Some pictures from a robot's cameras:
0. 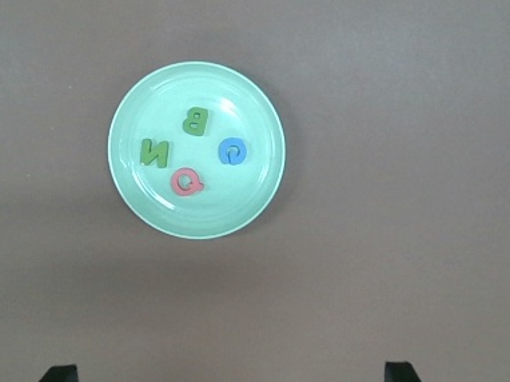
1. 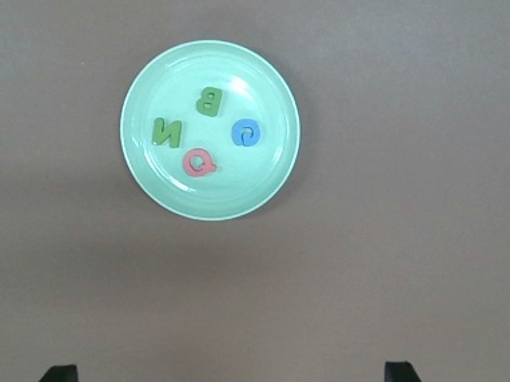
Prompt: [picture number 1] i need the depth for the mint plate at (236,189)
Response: 0.599 m

